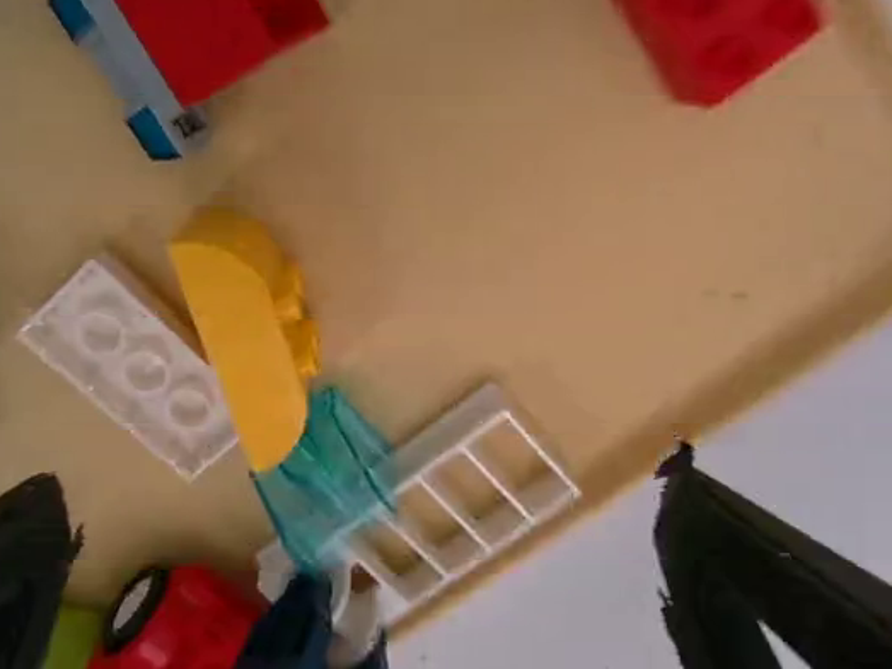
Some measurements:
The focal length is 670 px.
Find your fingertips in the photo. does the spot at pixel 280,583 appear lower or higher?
In the photo, the spot at pixel 280,583 appears lower than the fingertips.
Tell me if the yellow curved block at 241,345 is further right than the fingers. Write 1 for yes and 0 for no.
0
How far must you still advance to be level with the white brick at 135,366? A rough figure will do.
8 centimetres more.
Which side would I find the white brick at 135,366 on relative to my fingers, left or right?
Looks like left.
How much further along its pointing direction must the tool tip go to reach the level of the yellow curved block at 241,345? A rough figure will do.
Approximately 7 centimetres.
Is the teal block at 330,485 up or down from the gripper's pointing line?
Move down.
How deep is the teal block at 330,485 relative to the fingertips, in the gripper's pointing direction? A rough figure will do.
That'd be 7 centimetres.
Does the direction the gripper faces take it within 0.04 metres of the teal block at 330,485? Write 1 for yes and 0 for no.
0
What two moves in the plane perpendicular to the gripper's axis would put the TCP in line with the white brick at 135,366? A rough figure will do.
Shift 6 centimetres left and 3 centimetres down.
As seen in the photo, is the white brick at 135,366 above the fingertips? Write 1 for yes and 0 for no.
1.
